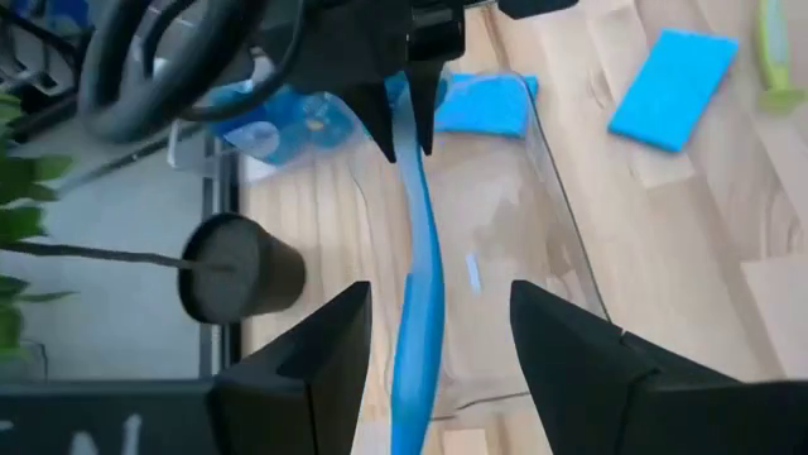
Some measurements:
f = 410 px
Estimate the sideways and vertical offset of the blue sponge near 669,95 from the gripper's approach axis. 220mm right, 46mm up.
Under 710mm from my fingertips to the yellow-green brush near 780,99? Yes.
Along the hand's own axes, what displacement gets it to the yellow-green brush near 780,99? 290mm right, 44mm up, 248mm forward.
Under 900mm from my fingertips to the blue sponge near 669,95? Yes.
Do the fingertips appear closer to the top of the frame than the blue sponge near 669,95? No.
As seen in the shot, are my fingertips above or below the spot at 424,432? Above.
